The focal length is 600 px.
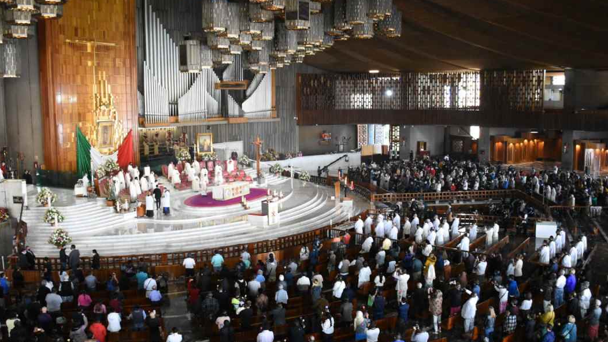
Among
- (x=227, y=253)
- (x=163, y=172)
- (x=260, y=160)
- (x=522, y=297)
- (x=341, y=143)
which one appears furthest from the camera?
(x=341, y=143)

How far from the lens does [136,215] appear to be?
20.2 m

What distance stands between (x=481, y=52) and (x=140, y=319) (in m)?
22.7

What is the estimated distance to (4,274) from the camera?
558 inches

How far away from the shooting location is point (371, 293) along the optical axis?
12926mm

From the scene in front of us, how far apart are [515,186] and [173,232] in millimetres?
16102

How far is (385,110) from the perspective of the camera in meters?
36.8

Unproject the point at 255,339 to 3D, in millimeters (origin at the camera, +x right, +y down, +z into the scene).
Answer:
(-889, 3104, 11100)

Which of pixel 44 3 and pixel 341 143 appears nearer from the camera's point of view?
pixel 44 3

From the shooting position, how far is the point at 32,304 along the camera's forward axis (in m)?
11.2

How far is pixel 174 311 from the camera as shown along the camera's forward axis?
13591 mm

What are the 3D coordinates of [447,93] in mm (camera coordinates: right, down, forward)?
(8467, -4603, 35528)

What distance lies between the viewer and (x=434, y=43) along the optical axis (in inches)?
1091

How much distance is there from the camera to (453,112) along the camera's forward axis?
3423 centimetres

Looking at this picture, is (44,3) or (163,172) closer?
(44,3)

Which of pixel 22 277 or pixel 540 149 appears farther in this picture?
pixel 540 149

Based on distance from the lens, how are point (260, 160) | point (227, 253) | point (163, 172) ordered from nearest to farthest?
point (227, 253), point (163, 172), point (260, 160)

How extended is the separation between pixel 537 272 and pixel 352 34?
35.8ft

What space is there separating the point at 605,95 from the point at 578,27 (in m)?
12.5

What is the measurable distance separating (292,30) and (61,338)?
14932mm

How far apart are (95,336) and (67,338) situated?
690mm

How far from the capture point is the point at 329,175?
33755mm

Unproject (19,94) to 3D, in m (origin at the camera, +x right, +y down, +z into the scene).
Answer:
(-11.29, -3.04, 23.79)
